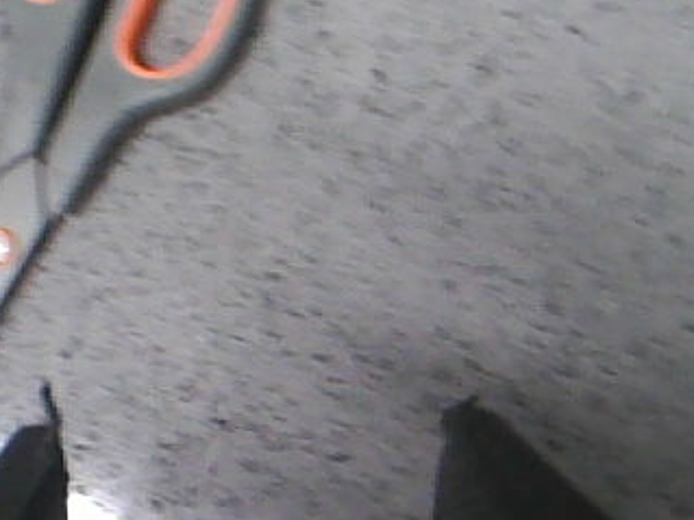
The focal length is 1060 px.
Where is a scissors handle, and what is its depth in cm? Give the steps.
Location: (118, 88)
Endpoints: (115, 15), (232, 63)
Size in pixels = √((232 - 115)² + (63 - 15)²) = 126 px
Real size ≈ 3.1 cm
Distance = focal length · real size / size in pixels = 1060 · 3.1 / 126 = 26.1 cm
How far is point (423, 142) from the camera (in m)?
0.267
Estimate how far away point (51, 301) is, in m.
0.265
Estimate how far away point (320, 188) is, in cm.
26.6
